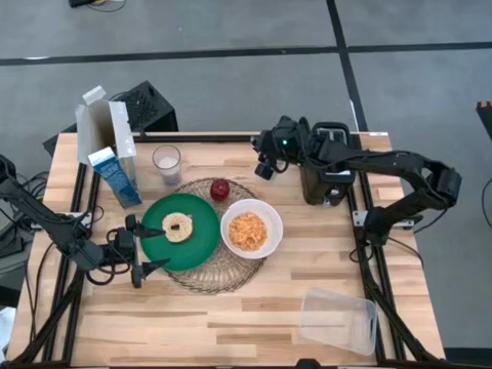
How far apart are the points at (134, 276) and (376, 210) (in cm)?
66.8
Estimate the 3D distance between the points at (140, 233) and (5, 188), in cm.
32.3
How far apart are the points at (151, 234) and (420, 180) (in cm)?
64.2
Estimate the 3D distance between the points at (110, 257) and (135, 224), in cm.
10.4
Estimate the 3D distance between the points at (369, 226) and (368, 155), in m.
0.27
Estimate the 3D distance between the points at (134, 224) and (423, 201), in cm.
67.9
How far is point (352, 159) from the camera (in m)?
0.74
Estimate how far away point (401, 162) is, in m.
0.69
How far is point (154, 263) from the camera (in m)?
0.81
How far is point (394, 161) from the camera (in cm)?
69.6
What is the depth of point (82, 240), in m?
0.78
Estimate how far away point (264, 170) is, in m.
0.91
